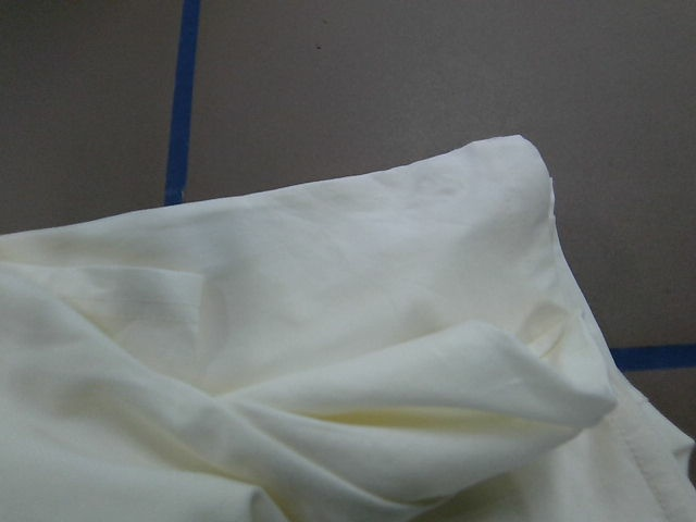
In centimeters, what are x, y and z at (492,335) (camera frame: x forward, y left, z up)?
(15.8, -4.5, -2.4)

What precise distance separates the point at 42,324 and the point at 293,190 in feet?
0.353

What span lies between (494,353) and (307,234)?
0.299ft

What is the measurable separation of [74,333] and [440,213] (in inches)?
5.83

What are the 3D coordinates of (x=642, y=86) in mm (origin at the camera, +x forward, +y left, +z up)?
(275, -161, 95)

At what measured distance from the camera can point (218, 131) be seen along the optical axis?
0.848 ft

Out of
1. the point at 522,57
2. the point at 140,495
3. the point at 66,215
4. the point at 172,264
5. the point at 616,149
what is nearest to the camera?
the point at 140,495

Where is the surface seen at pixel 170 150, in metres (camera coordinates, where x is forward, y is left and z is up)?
(0.253, 0.090, 0.055)

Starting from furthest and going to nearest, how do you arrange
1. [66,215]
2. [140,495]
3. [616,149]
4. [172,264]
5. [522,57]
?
1. [522,57]
2. [616,149]
3. [66,215]
4. [172,264]
5. [140,495]

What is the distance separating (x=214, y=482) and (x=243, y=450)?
0.012m

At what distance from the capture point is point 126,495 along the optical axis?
148mm

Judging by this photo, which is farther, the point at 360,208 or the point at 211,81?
the point at 211,81

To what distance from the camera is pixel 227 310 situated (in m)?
0.197

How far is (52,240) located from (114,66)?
118 millimetres

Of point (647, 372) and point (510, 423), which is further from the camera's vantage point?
point (647, 372)

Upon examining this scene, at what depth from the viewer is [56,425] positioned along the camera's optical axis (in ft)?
0.538

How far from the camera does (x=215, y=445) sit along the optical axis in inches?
6.20

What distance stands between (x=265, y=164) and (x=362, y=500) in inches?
6.34

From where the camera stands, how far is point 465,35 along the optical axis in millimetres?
291

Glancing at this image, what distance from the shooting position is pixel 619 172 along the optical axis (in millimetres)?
251

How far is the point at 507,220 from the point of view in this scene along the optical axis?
0.208m

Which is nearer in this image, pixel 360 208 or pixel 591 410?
pixel 591 410

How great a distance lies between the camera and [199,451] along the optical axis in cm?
15.8
